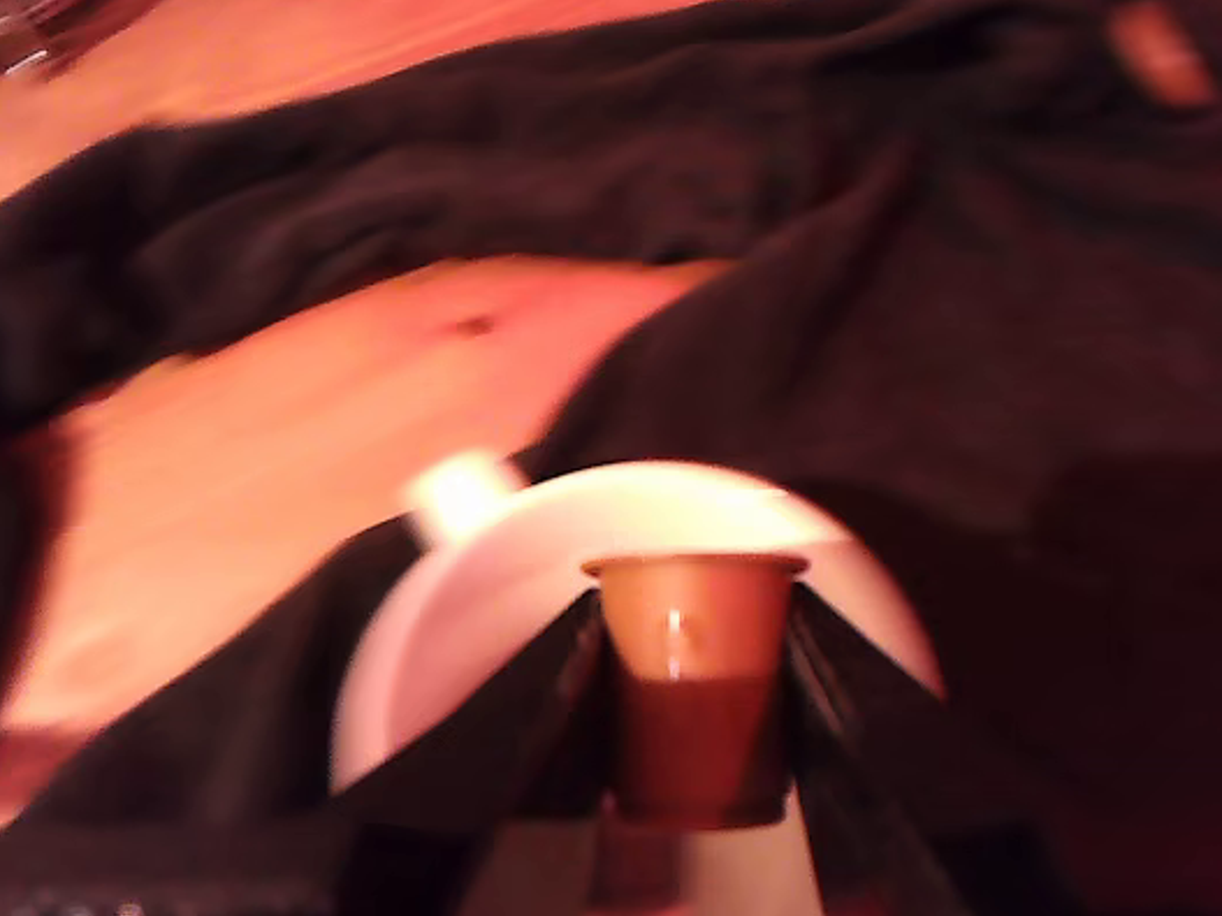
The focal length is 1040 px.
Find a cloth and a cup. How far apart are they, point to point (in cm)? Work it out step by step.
Cloth: pixel (1042, 321), depth ≈ 27.7 cm
Cup: pixel (696, 620), depth ≈ 10.8 cm
Offset across the image ≈ 10.7 cm
Depth offset = 27.7 - 10.8 = 16.9 cm
Straight-line distance = √(offset across the image² + depth offset²) = √(10.7² + 16.9²) = 20.0 cm
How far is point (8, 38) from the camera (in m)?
0.35
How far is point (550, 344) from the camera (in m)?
0.28
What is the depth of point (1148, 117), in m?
0.28
